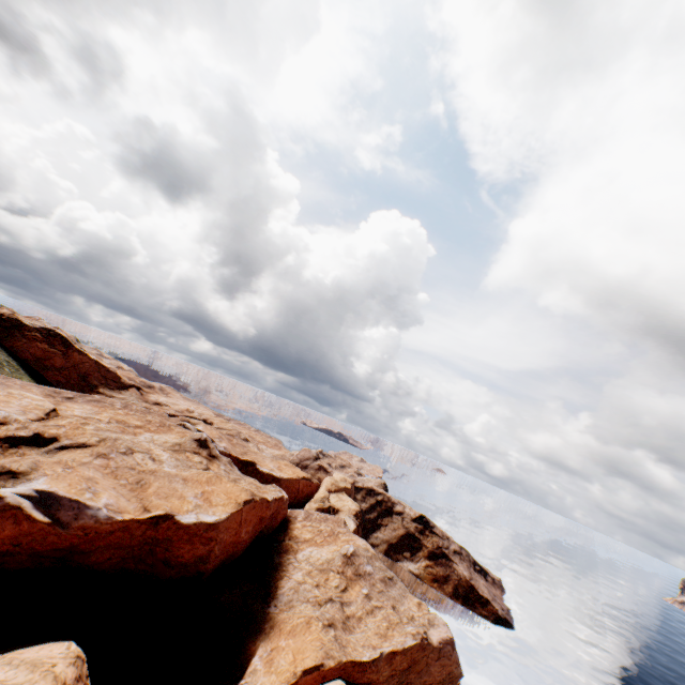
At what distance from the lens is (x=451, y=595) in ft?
201

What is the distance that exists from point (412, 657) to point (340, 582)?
10.4 meters

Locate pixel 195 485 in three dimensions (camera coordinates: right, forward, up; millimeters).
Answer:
(-15348, 35719, -14901)

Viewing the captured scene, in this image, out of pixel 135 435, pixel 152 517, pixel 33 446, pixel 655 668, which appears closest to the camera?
pixel 152 517

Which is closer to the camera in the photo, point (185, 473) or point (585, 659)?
point (185, 473)

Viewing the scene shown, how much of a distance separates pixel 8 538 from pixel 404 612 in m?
35.7

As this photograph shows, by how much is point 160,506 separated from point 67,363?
4621 cm

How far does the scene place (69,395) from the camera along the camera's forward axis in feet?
162

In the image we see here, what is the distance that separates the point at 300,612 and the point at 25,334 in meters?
60.5

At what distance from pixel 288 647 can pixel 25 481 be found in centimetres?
2433

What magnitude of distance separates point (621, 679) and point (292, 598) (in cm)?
6355

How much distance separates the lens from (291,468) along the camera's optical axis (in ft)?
229

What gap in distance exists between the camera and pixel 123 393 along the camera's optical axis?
225 feet

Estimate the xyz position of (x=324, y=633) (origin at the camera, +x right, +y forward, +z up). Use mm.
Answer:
(-1572, 30484, -25864)

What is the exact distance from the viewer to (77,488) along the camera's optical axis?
25.5 meters

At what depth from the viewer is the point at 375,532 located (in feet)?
235

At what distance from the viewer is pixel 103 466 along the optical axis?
31.9 metres

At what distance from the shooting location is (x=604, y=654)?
210ft

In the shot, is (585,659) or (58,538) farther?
(585,659)

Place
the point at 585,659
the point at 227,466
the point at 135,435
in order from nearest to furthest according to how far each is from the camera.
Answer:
the point at 135,435 < the point at 227,466 < the point at 585,659

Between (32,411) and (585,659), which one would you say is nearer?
(32,411)

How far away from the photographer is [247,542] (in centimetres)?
4038

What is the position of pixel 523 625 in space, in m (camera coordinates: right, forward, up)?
(33.07, 62.44, -51.61)
